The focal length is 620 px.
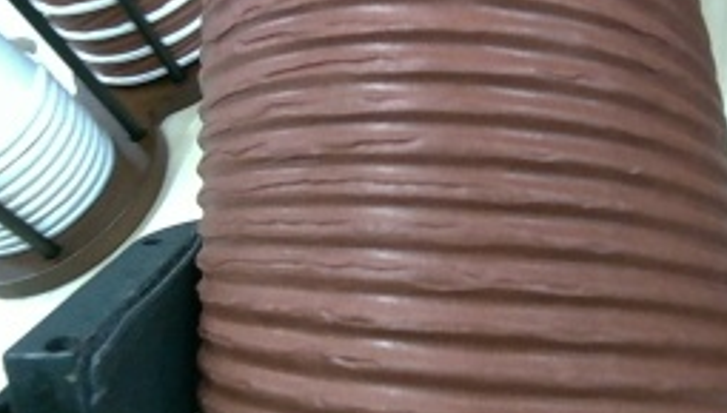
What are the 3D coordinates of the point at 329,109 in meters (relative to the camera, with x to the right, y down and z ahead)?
(-0.003, -0.010, 0.063)

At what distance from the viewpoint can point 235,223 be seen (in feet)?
0.229

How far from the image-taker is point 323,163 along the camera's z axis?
63 millimetres

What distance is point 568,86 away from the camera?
0.191 feet

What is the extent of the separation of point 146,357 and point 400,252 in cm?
3.2

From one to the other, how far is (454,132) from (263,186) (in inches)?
0.86

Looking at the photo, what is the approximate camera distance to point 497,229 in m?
0.055

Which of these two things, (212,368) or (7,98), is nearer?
(212,368)

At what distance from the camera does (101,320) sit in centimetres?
6.7

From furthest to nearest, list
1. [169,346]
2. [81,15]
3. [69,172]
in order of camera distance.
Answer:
[81,15], [69,172], [169,346]

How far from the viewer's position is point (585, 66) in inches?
2.34

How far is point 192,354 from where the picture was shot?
0.260ft

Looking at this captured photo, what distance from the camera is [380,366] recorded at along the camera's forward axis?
0.054 meters

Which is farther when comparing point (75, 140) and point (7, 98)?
point (75, 140)

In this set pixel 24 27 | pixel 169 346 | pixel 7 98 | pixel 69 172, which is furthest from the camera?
pixel 24 27

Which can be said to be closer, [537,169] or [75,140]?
[537,169]

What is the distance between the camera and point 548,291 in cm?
5.3

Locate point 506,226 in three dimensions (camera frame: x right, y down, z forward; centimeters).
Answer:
(1.3, 0.2, 5.5)

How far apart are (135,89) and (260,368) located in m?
0.284

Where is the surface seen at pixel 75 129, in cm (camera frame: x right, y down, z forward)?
(-11.8, -3.2, 26.8)

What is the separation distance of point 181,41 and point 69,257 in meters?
0.111

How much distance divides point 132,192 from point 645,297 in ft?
0.835

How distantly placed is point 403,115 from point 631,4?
0.093 ft
